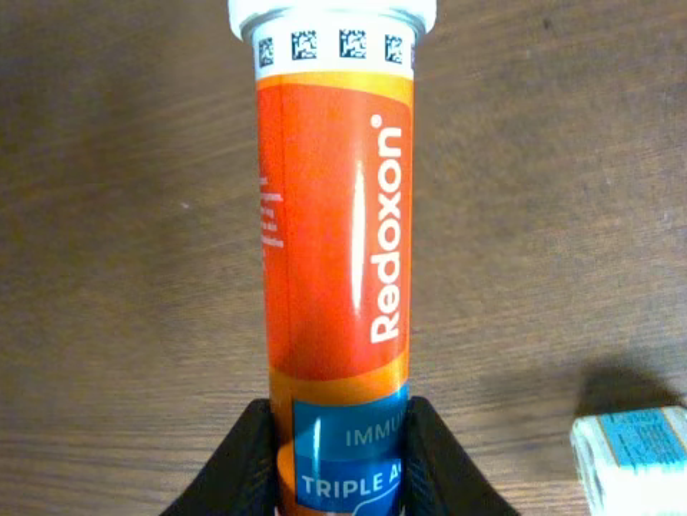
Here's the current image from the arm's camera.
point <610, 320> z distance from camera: 191 millimetres
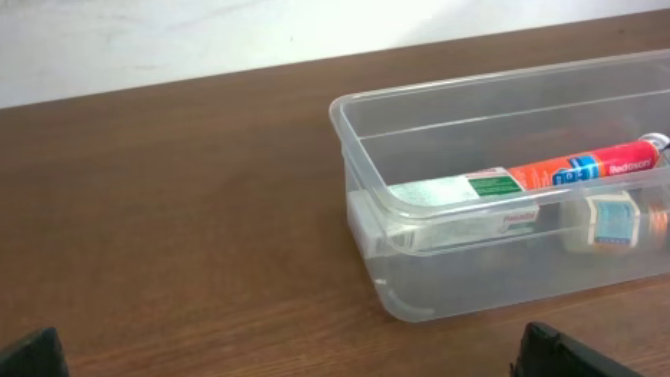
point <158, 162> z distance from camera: 437 millimetres
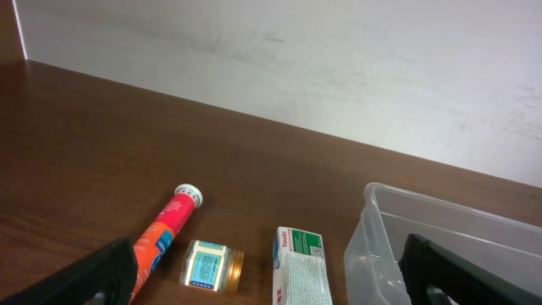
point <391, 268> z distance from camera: 204 millimetres
